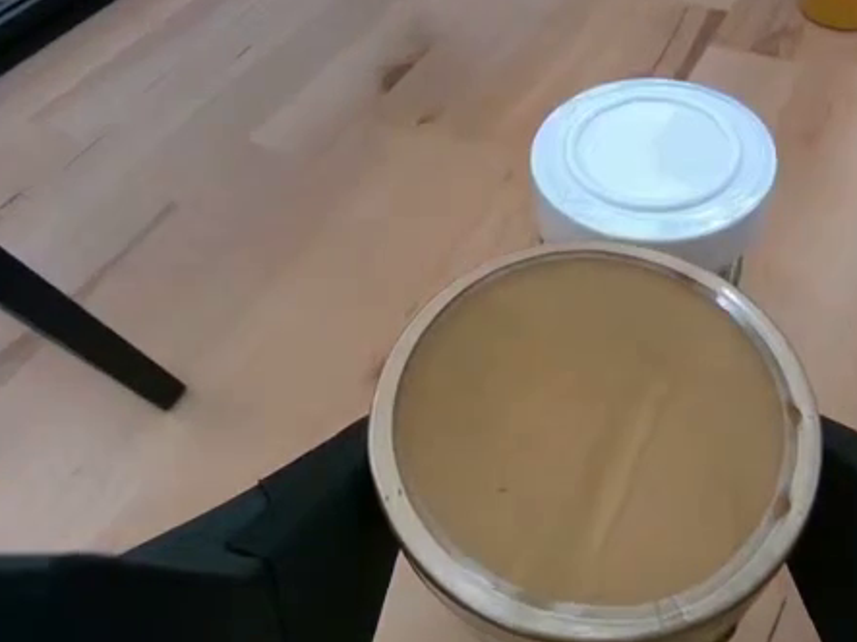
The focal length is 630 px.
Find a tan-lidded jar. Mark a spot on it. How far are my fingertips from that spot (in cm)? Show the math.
Where the fingertips would meet: pixel (576, 432), depth: about 11.0 cm
Tan-lidded jar: pixel (498, 482), depth: about 7.9 cm
Ahead = object depth - fingertip depth = 7.9 - 11.0 = -3.1 cm
Right of the fingertips: about -1.3 cm
Down from the fingertips: about 0.1 cm
Straight-line distance = sqrt(ahead^2 + right^2 + down^2) = sqrt((-3.1)^2 + (-1.3)^2 + 0.1^2) = 3.4 cm
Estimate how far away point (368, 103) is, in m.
0.31
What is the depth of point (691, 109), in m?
0.12
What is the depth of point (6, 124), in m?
0.33
